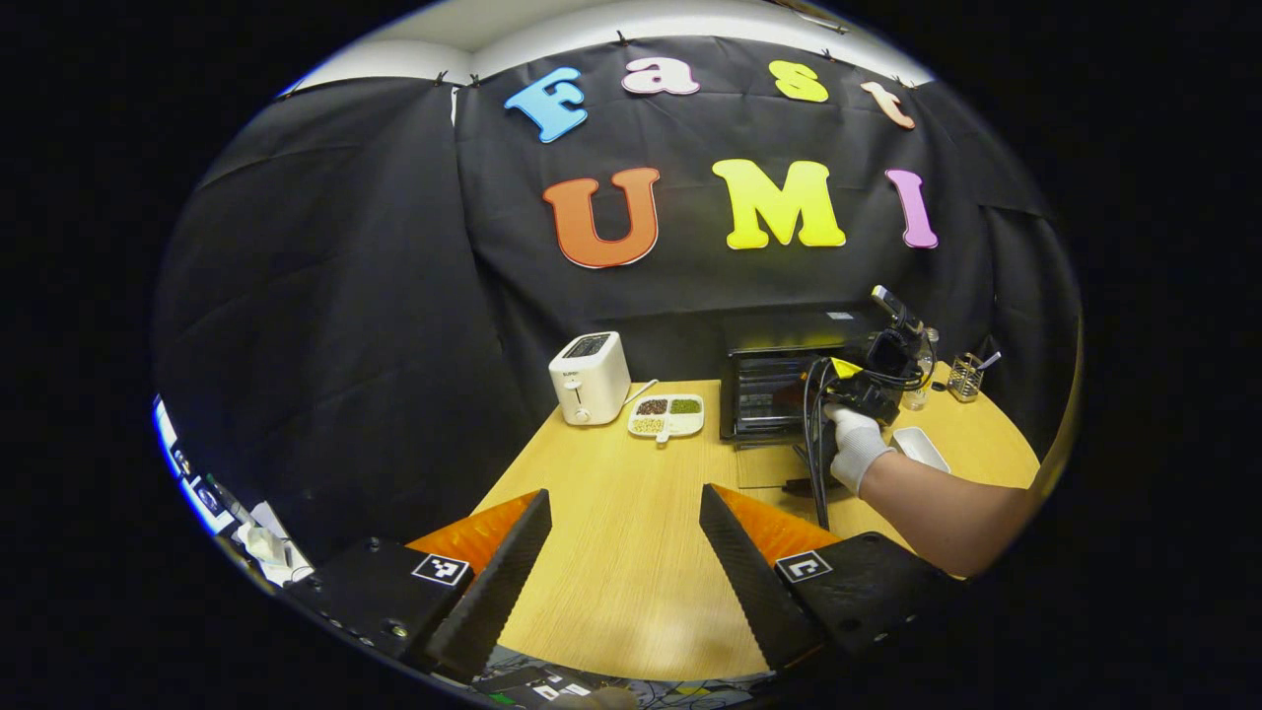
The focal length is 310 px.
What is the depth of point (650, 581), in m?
0.284
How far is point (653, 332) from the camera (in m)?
0.806
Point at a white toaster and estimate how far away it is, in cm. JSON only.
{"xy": [589, 373], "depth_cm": 58.7}
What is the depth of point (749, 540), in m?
0.090
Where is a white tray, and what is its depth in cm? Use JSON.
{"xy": [681, 425], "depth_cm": 57.4}
